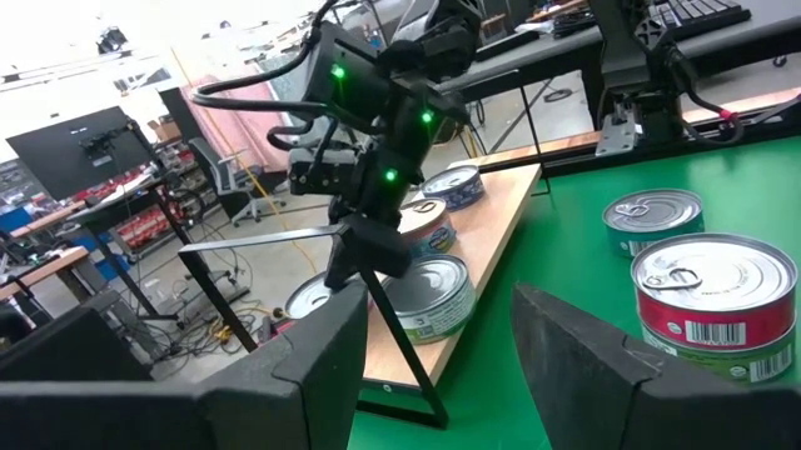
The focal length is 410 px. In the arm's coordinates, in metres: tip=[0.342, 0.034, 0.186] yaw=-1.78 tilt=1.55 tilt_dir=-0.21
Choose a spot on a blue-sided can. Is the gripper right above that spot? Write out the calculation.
Blue-sided can: at (454, 186)
Going straight down, the gripper lands: below the image
Offset right in the image ~ 0.026 m
Offset up in the image ~ 0.423 m
Image right, in the arm's axes = (cos(yaw), sin(yaw)) = (cos(-1.78), sin(-1.78)) = (-0.208, -0.978)
Image up, in the arm's axes = (-sin(yaw), cos(yaw)) = (0.978, -0.208)
Move = offset right * image right + offset up * image up = 0.026 * (-0.208, -0.978) + 0.423 * (0.978, -0.208) = (0.408, -0.113) m
Goal = tip + move = (0.342, 0.034) + (0.408, -0.113) = (0.750, -0.079) m
Distance to move = sqrt(0.408**2 + (-0.113)**2) = 0.423 m
Lined up (within 0.02 m)? 0.423 >= 0.02, so no
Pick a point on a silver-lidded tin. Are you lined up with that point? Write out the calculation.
Silver-lidded tin: at (432, 295)
Going straight down, the gripper lands: below the image
Offset right in the image ~ -0.026 m
Offset up in the image ~ 0.195 m
Image right, in the arm's axes = (cos(yaw), sin(yaw)) = (cos(-1.78), sin(-1.78)) = (-0.208, -0.978)
Image up, in the arm's axes = (-sin(yaw), cos(yaw)) = (0.978, -0.208)
Move = offset right * image right + offset up * image up = -0.026 * (-0.208, -0.978) + 0.195 * (0.978, -0.208) = (0.196, -0.015) m
Goal = tip + move = (0.342, 0.034) + (0.196, -0.015) = (0.538, 0.019) m
Distance to move = sqrt(0.196**2 + (-0.015)**2) = 0.197 m
Lined up (within 0.02 m)? 0.197 >= 0.02, so no
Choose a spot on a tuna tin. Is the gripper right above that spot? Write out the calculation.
Tuna tin: at (427, 230)
Going straight down, the gripper lands: below the image
Offset right in the image ~ -0.020 m
Offset up in the image ~ 0.311 m
Image right, in the arm's axes = (cos(yaw), sin(yaw)) = (cos(-1.78), sin(-1.78)) = (-0.208, -0.978)
Image up, in the arm's axes = (-sin(yaw), cos(yaw)) = (0.978, -0.208)
Move = offset right * image right + offset up * image up = -0.020 * (-0.208, -0.978) + 0.311 * (0.978, -0.208) = (0.308, -0.045) m
Goal = tip + move = (0.342, 0.034) + (0.308, -0.045) = (0.650, -0.011) m
Distance to move = sqrt(0.308**2 + (-0.045)**2) = 0.311 m
Lined up (within 0.02 m)? 0.311 >= 0.02, so no
